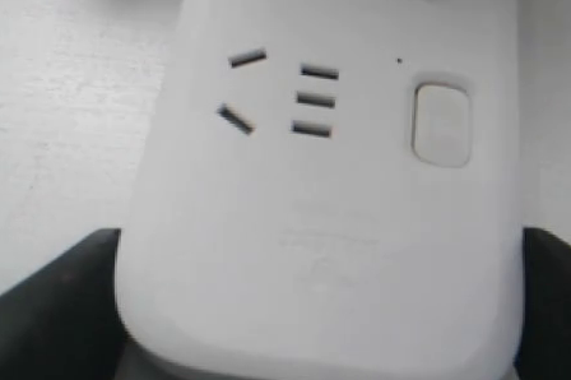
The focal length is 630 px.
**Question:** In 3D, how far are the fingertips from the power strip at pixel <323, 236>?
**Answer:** 1.8 cm

